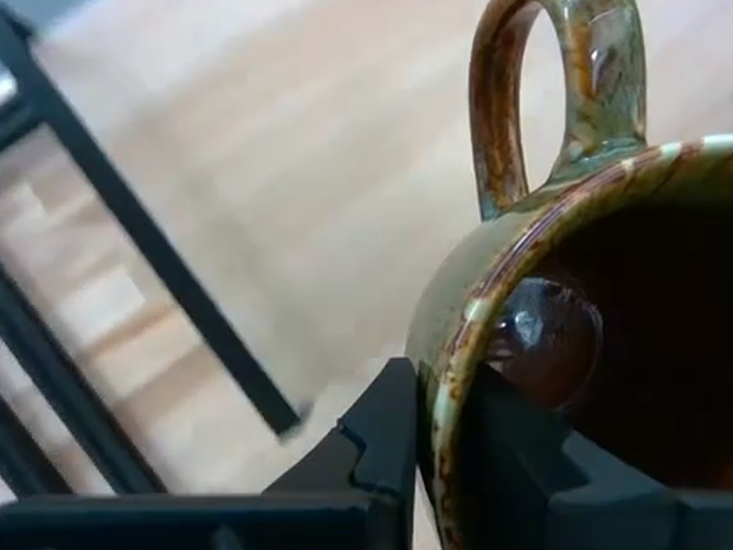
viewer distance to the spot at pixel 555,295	15 cm
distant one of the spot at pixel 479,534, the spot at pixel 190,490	the spot at pixel 190,490
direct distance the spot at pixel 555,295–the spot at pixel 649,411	4 cm
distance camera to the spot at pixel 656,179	8 cm
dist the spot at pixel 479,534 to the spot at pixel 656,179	6 cm
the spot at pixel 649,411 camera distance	14 cm
